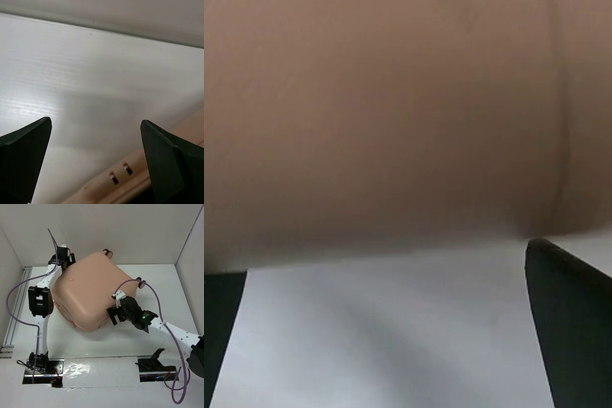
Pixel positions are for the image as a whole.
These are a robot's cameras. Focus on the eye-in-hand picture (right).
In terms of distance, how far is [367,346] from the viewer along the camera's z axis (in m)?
0.269

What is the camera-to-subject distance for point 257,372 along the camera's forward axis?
0.267 meters

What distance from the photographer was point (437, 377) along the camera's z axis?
272 millimetres

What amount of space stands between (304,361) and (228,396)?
0.150ft

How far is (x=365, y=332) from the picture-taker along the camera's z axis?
0.269 metres

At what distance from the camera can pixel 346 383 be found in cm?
26.9

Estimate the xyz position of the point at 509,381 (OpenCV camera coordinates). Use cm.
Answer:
(5.7, 9.9, 27.4)

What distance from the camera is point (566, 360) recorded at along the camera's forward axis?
0.113 metres

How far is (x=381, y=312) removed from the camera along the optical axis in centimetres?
26.9

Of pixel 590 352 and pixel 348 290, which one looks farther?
pixel 348 290

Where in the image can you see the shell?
(306,64)

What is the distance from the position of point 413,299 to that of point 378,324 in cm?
2.4

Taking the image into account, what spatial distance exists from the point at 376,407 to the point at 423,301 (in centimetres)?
6.4

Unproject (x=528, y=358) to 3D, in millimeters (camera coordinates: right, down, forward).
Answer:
(67, 86, 274)

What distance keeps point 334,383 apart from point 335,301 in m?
0.046

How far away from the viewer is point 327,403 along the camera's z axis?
0.883 feet
